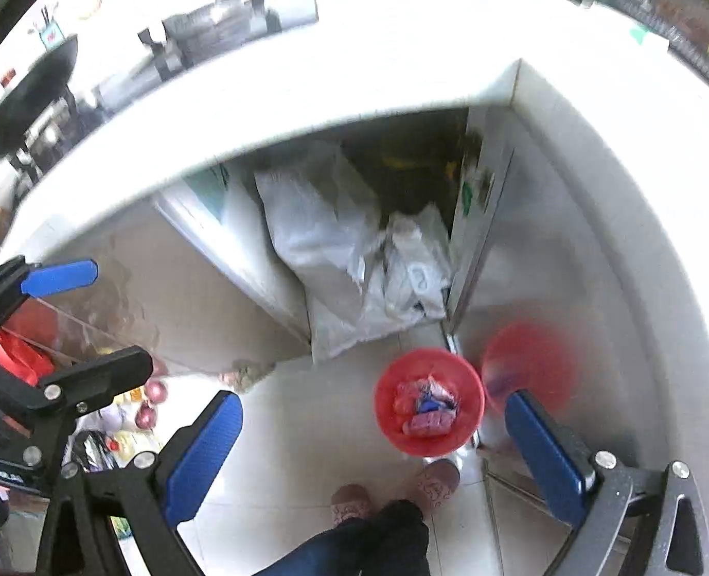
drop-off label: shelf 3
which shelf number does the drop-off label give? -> shelf 3
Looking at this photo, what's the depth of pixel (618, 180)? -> 0.104 m.
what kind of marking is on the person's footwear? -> small light speckles
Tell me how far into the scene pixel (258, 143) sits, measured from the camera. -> 0.196 m.
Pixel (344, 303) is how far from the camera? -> 0.647 m.
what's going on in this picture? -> a gripper is held over a kitchen counter with an open cabinet below it, and someone is standing on the tiled floor near a small red bin.
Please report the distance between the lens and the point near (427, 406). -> 0.661 m.
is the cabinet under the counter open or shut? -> open
